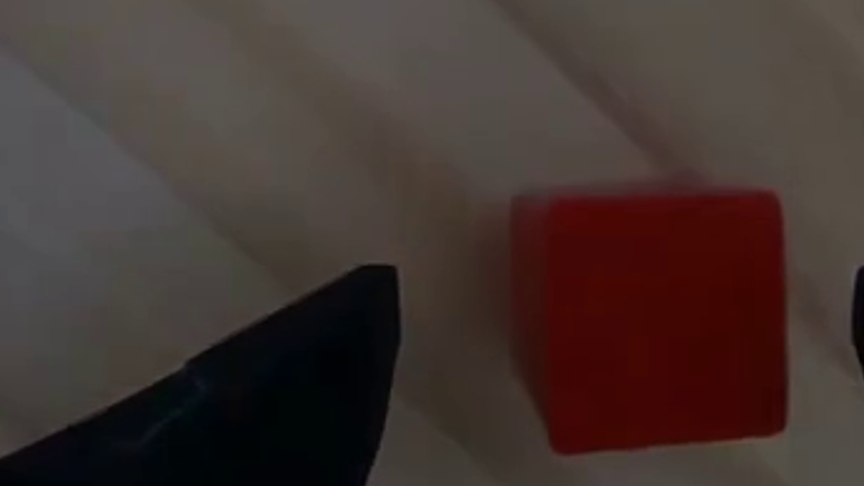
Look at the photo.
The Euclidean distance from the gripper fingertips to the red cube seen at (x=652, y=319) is 0.020m.
